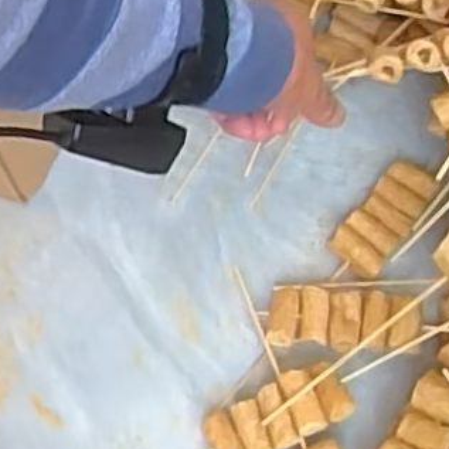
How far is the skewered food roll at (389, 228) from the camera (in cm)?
59.1
